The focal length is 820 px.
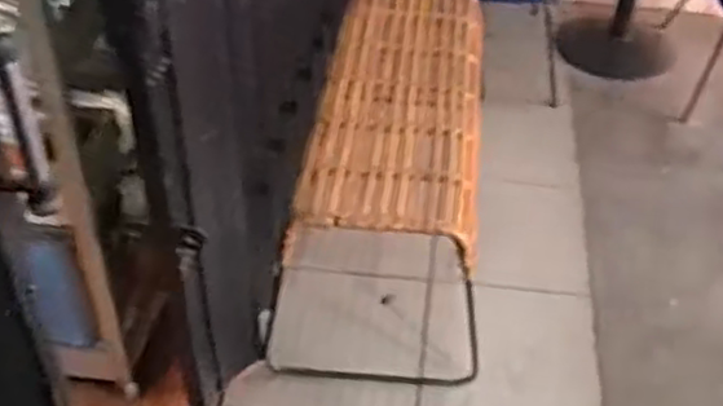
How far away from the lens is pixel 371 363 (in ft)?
5.762

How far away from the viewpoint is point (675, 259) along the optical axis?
1.856 meters

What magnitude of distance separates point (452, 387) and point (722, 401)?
2.013 feet

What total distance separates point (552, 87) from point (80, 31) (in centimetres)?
140.8

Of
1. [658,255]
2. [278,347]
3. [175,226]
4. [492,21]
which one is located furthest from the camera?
[492,21]

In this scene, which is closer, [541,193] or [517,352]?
[517,352]

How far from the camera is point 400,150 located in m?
1.581

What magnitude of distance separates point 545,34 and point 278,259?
3.522 ft

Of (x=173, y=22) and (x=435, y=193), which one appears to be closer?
(x=173, y=22)

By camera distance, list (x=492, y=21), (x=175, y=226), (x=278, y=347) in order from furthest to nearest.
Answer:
(x=492, y=21)
(x=278, y=347)
(x=175, y=226)

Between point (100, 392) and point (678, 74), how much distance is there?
1.726 metres

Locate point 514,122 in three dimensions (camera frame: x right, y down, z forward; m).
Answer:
(0.417, -0.220, 2.209)

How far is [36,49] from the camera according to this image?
1137mm

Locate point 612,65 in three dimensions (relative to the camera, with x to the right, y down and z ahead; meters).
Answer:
(0.784, -0.429, 2.485)

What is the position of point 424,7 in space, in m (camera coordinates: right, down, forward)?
(0.152, -0.470, 1.943)

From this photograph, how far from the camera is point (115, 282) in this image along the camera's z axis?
5.254ft

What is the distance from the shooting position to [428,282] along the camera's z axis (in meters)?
1.844

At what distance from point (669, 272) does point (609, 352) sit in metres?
0.231

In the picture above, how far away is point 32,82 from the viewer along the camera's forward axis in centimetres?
114.9

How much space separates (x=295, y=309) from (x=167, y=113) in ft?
2.057

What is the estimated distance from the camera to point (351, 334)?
176.8 centimetres

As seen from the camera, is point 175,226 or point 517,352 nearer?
point 175,226

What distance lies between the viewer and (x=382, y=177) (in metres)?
1.529
